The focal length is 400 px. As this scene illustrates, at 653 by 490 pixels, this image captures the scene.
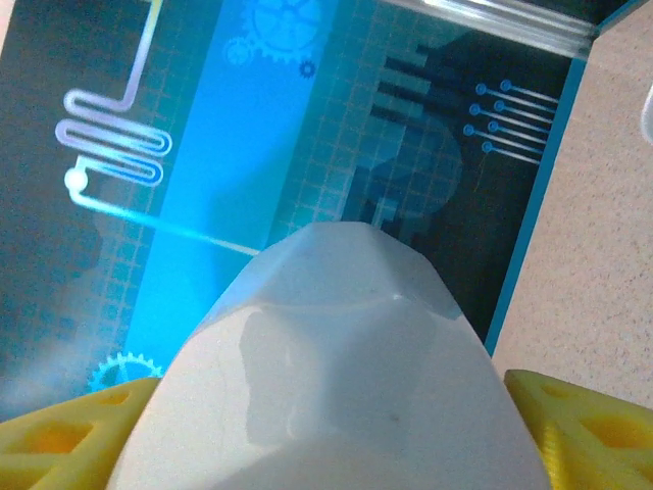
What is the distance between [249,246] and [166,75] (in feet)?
1.069

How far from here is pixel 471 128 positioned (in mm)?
683

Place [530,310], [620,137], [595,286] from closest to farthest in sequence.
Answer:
[595,286] < [620,137] < [530,310]

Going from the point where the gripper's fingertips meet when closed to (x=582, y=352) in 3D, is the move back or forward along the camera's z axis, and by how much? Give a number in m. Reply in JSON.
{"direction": "forward", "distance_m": 0.341}

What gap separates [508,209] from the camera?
0.687 metres

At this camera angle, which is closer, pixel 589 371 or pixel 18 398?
pixel 589 371

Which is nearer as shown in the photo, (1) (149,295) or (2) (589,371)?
(2) (589,371)

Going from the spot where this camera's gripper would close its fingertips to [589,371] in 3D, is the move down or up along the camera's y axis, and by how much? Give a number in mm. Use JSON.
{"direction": "down", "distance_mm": 93}

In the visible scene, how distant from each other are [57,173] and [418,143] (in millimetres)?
625

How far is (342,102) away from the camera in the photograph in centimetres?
68.1

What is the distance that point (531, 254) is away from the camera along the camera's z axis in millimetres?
606

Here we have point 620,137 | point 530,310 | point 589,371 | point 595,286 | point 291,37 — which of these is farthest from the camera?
point 291,37

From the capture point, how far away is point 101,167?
0.683m

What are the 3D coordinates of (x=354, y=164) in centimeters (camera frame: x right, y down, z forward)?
(4.5, -14.4, 68.4)

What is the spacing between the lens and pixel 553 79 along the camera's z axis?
681 mm

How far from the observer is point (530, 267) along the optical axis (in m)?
0.597

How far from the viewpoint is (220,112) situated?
681mm

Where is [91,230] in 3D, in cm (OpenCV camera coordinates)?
(-41.0, -3.3, 68.7)

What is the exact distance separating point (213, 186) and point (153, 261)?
167 mm

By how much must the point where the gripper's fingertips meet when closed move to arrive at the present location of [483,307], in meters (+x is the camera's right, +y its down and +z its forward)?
(0.268, 0.067, 0.599)

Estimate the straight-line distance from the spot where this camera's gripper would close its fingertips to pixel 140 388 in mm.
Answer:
42

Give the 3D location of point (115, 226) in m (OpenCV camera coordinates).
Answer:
(-0.367, -0.040, 0.687)

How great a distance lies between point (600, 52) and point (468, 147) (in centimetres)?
22.2

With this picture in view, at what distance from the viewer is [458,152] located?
684 millimetres

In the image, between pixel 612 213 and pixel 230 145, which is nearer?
pixel 612 213

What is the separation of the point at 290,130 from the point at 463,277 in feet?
1.283

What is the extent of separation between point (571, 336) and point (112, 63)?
0.804 m
